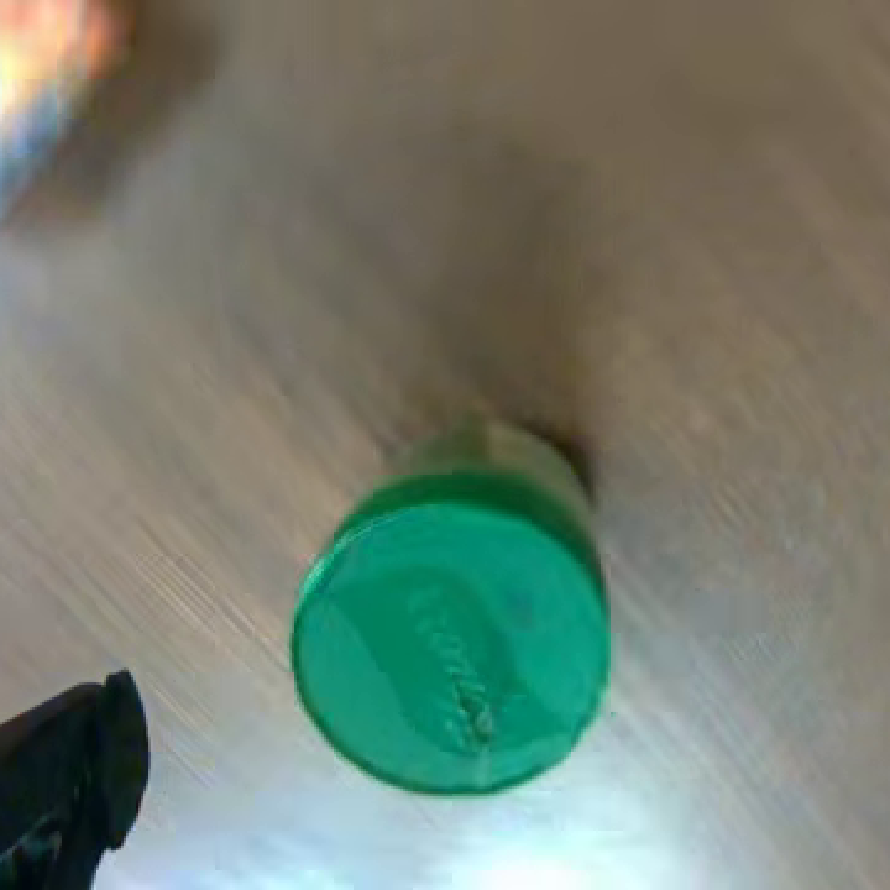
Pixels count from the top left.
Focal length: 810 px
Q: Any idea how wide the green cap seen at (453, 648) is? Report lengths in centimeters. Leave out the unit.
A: 6.1
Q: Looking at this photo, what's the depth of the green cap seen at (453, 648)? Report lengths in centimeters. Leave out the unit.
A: 15.6
